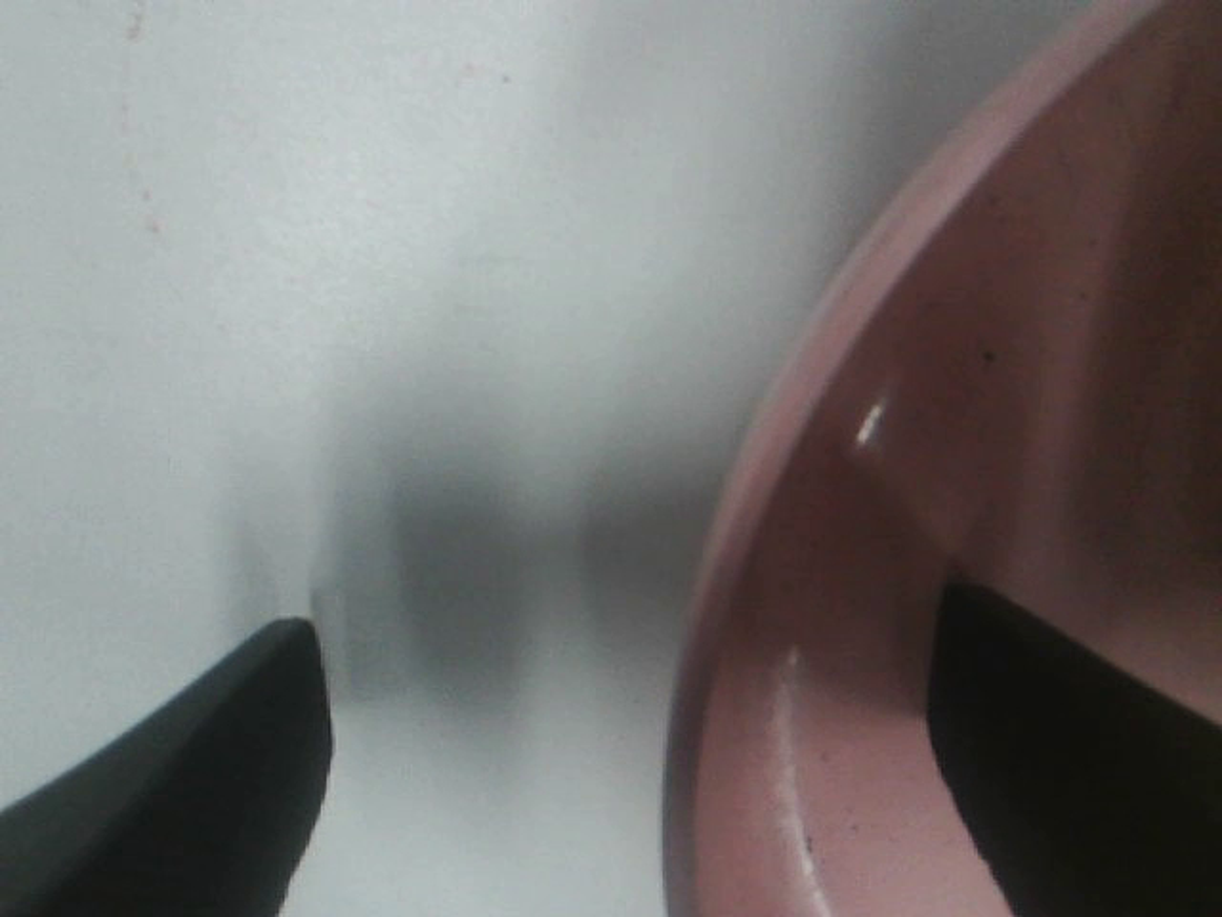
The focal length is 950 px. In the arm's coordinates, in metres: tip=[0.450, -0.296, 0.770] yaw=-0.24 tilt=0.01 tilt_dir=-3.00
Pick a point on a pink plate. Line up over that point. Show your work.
Pink plate: pixel (766, 554)
Spot straight below the gripper: (647, 694)
Error right in the image ≈ 0.013 m
Error up in the image ≈ 0.023 m
Image right, in the arm's axes = (cos(yaw), sin(yaw)) = (cos(-0.24), sin(-0.24)) = (0.971, -0.238)
Image up, in the arm's axes = (-sin(yaw), cos(yaw)) = (0.238, 0.971)
Move = error right · image right + error up · image up = 0.013 · (0.971, -0.238) + 0.023 · (0.238, 0.971) = (0.018, 0.019) m
Goal = tip + move = (0.450, -0.296) + (0.018, 0.019) = (0.468, -0.277) m
Length of the move = √(0.018² + 0.019²) = 0.026 m
Already lined up (within 0.02 m)? 0.026 ≥ 0.02, so no
